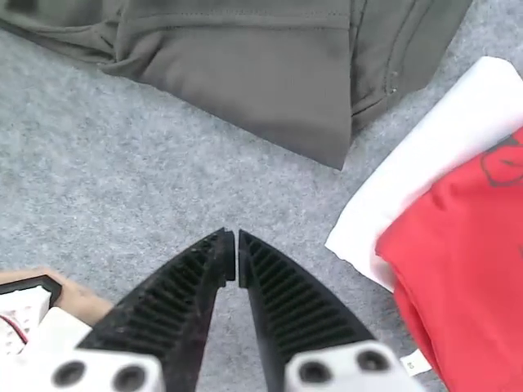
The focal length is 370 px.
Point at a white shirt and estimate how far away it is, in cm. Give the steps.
Position in the image: (424, 180)
Edges: (354, 267), (512, 65)
Size in the image = √((512 - 354)² + (267 - 65)²) = 256 px
Actual size ≈ 14.4 cm
Distance from the camera = focal length · actual size / size in the image = 370 · 14.4 / 256 = 20.8 cm
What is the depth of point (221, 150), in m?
0.223
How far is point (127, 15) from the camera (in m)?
0.194
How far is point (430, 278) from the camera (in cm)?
20.9
